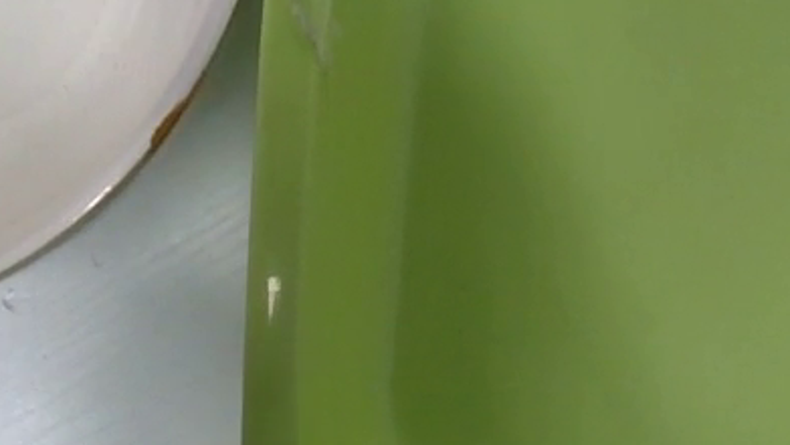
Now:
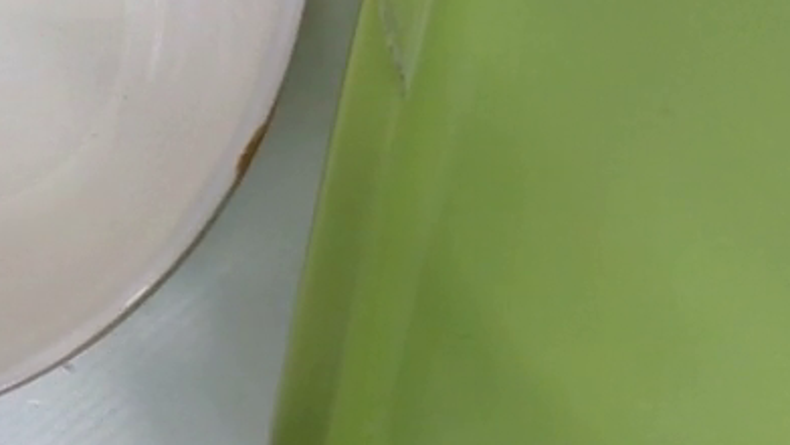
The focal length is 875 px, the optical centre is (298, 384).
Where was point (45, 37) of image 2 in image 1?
out of view
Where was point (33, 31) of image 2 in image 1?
out of view
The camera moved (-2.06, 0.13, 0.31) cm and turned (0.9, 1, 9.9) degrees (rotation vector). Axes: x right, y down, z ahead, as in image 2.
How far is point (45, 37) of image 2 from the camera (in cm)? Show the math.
Same point in image 1: out of view, so can't triangulate
Depth ~ 18.2 cm
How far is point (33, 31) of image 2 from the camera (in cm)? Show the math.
Same point in image 1: out of view, so can't triangulate
Depth ~ 18.2 cm
